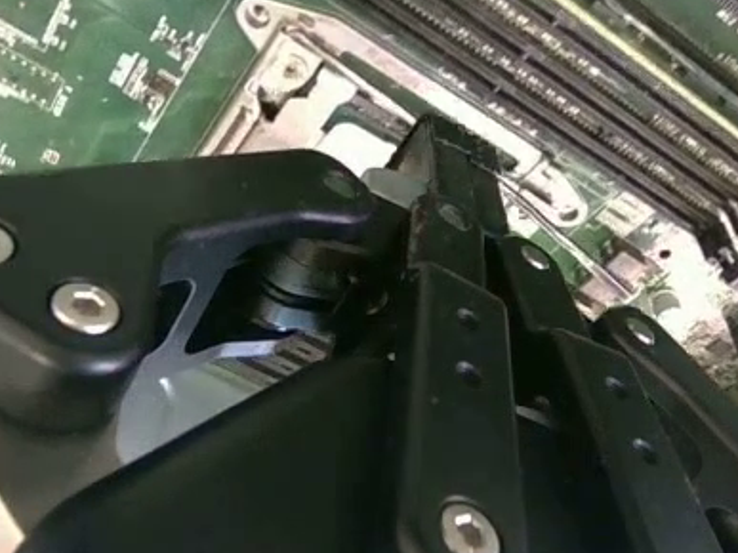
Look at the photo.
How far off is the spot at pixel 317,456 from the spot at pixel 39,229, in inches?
Approximately 1.5 in.
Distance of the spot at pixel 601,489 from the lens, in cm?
Maybe 8.2 cm.
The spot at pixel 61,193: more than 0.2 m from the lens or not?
No.
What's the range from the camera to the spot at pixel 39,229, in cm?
Maybe 7.9 cm.
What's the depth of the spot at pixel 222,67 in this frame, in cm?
I'd say 17.9 cm.
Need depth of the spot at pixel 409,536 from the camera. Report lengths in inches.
Approximately 2.5 in.
